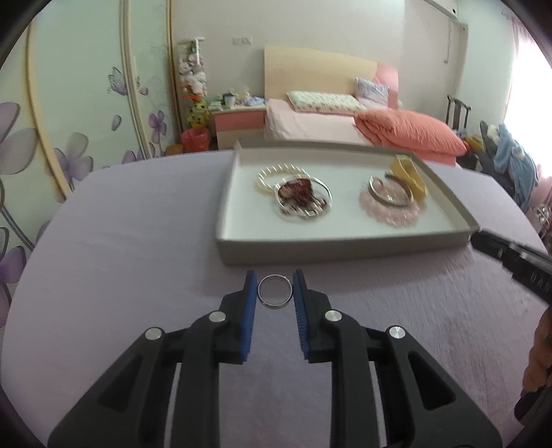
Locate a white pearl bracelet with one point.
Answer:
(276, 171)

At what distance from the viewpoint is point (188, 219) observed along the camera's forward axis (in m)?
0.23

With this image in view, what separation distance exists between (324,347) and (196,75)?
2057 millimetres

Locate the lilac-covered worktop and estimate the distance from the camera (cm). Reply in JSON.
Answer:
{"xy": [131, 248], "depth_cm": 19.8}

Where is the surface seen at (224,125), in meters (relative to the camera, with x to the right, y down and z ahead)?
(-0.453, -0.878, 1.684)

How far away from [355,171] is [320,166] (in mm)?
58

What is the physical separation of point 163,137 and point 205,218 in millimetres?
1692

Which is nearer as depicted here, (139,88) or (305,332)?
(305,332)

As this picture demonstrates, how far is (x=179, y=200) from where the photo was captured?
25.9 cm

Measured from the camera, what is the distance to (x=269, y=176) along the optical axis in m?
0.29

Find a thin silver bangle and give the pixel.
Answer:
(327, 203)

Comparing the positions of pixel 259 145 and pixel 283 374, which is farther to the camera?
pixel 259 145

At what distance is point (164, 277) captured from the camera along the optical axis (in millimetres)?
177

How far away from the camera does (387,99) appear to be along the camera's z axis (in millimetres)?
1738

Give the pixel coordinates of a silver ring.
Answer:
(275, 291)

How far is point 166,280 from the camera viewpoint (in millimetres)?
175

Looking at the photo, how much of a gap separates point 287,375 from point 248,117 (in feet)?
6.14

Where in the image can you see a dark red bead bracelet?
[297,190]

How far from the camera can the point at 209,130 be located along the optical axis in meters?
1.81

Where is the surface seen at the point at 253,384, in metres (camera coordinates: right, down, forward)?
(-0.016, 0.111, 0.117)

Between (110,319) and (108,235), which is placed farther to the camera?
(108,235)

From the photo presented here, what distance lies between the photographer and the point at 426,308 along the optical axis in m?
0.15
